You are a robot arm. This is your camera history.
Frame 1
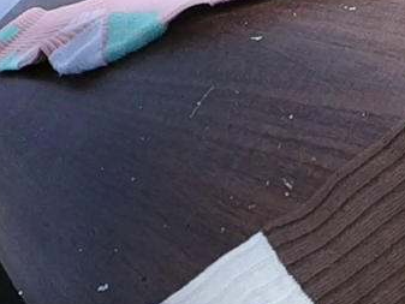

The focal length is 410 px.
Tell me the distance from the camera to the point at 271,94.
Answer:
Approximately 16.3 centimetres.
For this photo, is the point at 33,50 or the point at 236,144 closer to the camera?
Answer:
Closer: the point at 236,144
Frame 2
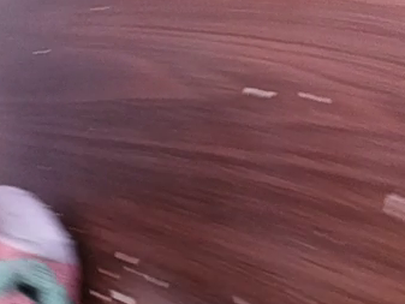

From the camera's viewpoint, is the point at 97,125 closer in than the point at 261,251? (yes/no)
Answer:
No.
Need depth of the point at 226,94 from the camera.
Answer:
About 15.8 centimetres from the camera.
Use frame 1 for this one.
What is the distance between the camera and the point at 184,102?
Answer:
18.6 centimetres.
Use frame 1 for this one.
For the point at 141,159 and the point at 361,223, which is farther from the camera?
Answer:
The more distant is the point at 141,159.
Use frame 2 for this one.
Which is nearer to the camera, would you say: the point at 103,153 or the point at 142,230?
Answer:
Looks like the point at 142,230.
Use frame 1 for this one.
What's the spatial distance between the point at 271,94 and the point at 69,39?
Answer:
Just about 16.7 centimetres.
